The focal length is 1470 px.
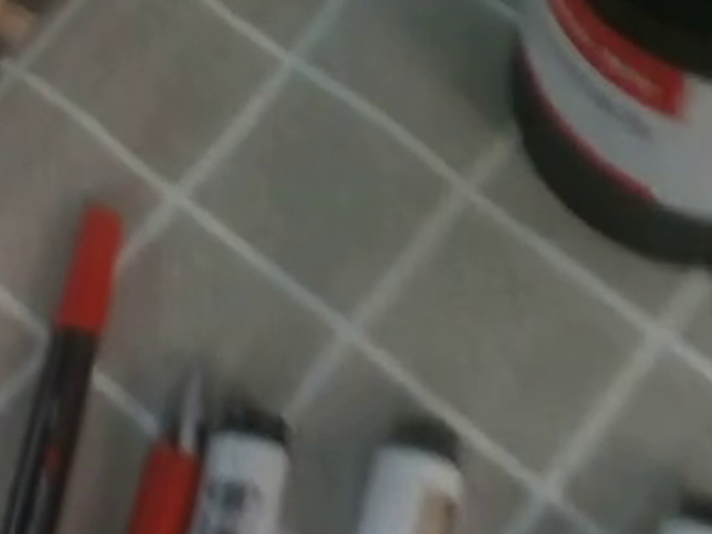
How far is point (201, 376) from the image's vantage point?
0.294 m

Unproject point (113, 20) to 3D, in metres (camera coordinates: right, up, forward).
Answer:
(-0.053, 0.054, 0.322)

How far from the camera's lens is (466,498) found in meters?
0.286

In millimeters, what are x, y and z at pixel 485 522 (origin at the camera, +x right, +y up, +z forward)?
(25, -49, 284)

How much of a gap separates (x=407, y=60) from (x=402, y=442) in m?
0.084

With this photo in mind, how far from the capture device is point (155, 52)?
1.045ft

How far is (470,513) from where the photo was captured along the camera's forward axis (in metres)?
0.285

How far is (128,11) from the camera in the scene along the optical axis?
322mm

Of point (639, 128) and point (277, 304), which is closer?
point (639, 128)

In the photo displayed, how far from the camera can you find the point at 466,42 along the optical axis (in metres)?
0.316

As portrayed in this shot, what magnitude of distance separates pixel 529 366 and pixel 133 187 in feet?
0.296

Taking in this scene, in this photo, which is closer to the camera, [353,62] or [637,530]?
[637,530]

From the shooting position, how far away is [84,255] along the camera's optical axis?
0.295m

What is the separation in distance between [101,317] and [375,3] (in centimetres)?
9.1

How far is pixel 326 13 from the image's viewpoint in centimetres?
32.0

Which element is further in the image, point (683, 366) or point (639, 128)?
point (683, 366)

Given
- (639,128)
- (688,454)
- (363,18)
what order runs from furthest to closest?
(363,18), (688,454), (639,128)

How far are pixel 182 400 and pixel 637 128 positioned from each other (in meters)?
0.102

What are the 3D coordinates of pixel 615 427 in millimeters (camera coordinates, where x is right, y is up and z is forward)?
(50, -31, 289)

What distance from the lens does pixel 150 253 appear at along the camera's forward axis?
304 mm

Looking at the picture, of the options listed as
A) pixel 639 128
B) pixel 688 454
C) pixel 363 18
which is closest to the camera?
pixel 639 128

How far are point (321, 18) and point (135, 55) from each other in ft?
0.135

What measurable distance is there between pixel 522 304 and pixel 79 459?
93 mm
